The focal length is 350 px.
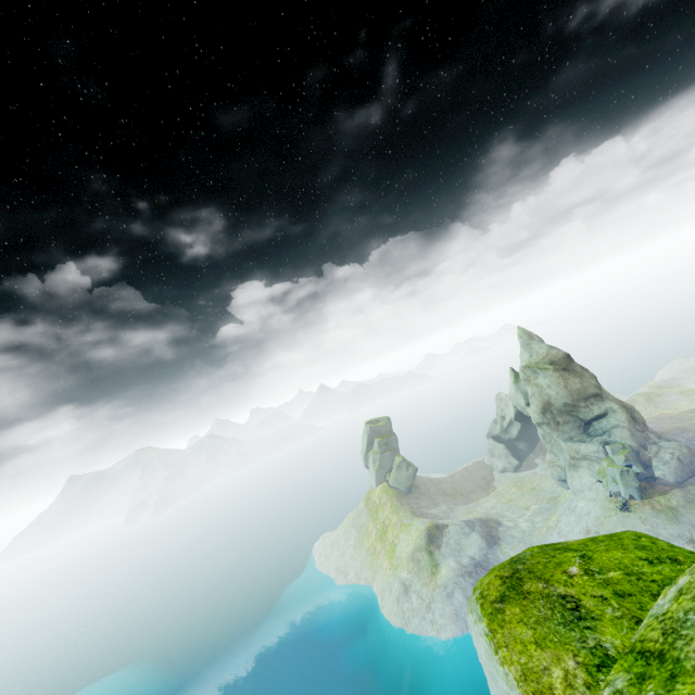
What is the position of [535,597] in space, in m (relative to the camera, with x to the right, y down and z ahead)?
(1.10, 1.47, 2.04)

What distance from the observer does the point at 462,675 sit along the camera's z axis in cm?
4356

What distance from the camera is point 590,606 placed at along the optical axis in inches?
71.7

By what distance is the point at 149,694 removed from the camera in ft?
221

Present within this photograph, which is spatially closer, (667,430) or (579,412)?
(579,412)

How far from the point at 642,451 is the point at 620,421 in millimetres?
5332

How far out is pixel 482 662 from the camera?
93.4 inches

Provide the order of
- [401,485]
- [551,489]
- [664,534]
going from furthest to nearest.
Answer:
1. [401,485]
2. [551,489]
3. [664,534]

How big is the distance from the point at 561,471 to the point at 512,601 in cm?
7376

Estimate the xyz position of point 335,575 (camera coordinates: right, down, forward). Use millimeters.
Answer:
(-2673, 48692, 74375)

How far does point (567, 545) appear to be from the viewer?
92.9 inches

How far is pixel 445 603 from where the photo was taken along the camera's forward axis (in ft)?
166

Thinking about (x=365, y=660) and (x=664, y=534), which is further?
(x=365, y=660)

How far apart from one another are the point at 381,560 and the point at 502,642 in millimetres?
75961

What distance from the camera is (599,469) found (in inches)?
2144

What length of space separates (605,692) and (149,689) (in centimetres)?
10275

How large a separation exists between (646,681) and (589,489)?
68.7 metres

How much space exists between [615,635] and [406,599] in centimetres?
6542

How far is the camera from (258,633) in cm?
7225

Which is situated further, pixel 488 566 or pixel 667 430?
pixel 667 430

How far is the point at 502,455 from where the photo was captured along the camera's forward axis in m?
78.0

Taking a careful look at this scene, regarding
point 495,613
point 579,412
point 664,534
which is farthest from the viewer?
point 579,412

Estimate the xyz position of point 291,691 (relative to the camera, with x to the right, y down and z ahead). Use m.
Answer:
(-9.59, 58.94, 59.59)
